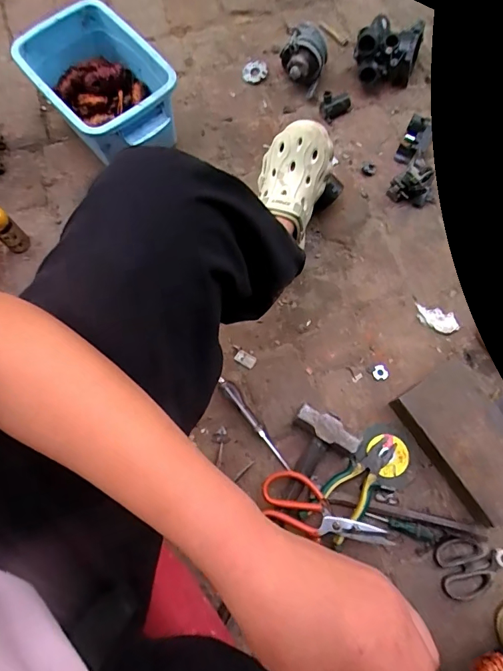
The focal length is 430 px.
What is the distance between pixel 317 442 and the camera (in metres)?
0.682

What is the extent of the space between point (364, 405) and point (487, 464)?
0.199m

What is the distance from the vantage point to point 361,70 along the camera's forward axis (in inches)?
32.18

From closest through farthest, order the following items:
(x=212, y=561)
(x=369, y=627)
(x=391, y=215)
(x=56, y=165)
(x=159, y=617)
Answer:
(x=369, y=627), (x=212, y=561), (x=159, y=617), (x=391, y=215), (x=56, y=165)

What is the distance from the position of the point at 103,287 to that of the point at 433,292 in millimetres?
618

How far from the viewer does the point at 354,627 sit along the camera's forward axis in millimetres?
208

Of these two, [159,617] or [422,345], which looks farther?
[422,345]

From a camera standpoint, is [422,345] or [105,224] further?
[422,345]

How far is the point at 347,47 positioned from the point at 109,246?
83.3 cm

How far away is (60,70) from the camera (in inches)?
34.26

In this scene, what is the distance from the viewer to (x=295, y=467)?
0.697 metres

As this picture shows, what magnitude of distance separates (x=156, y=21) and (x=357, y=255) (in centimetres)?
68.7

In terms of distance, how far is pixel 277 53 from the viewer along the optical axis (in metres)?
0.865

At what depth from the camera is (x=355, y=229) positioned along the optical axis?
80.2cm

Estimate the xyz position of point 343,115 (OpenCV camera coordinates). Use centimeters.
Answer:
(18.3, -43.7, 84.3)

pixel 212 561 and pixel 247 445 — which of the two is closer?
pixel 212 561

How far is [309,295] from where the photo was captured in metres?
0.789

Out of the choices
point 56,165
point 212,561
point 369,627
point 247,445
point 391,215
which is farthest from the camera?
point 56,165

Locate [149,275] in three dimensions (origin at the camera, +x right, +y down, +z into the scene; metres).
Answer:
(-0.077, -0.046, 0.325)

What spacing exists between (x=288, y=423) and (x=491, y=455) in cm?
30.9

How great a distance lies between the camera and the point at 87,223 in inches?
12.47

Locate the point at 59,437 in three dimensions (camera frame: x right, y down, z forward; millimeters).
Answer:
(-111, 59, 253)

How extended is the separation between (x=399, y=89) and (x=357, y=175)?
0.683ft
